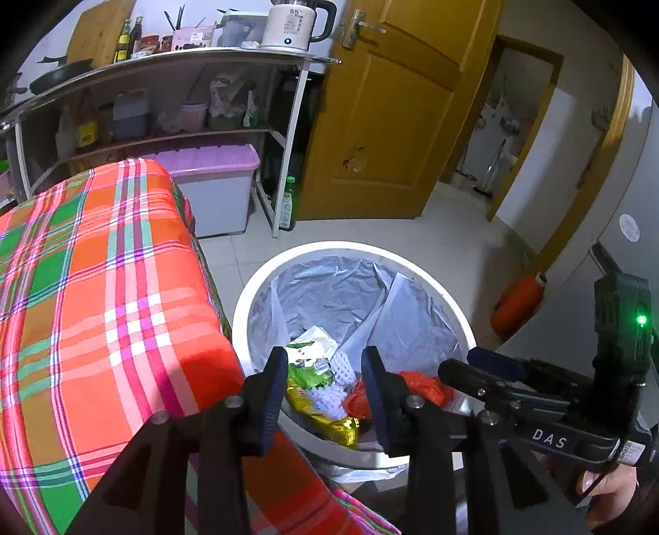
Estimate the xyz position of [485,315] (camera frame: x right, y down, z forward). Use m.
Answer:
(0.748, 0.132, 1.022)

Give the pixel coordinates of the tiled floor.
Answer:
[474, 230]

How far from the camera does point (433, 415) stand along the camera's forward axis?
69mm

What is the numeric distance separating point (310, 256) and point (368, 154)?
933mm

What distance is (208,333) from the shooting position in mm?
137

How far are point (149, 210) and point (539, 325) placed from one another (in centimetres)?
74.9

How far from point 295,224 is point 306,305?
859 millimetres

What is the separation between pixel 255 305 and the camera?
22.6 centimetres

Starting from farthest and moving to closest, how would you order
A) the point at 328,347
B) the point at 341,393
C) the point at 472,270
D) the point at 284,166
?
the point at 472,270 > the point at 284,166 > the point at 328,347 > the point at 341,393

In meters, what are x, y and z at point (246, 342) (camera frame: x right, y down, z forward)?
(-0.062, 0.042, 0.185)

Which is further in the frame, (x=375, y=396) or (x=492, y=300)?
(x=492, y=300)

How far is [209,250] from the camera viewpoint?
89.7 cm

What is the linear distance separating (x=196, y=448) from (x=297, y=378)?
0.812ft

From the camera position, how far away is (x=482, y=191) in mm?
2655

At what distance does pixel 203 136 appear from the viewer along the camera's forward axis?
2.723 ft

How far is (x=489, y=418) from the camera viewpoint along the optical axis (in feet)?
0.208

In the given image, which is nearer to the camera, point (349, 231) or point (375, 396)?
point (375, 396)

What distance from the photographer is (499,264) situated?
4.674 ft
